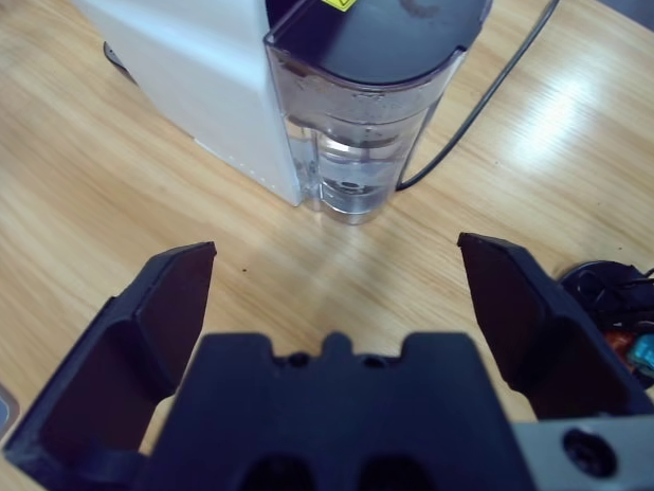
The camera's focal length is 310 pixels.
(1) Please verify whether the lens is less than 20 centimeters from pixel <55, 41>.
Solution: No
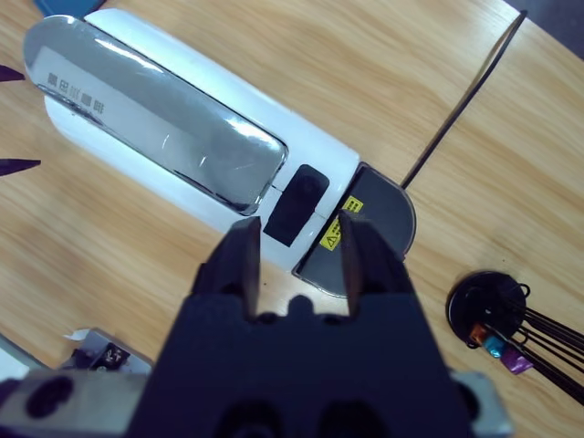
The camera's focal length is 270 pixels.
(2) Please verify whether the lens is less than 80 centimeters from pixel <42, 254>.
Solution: Yes
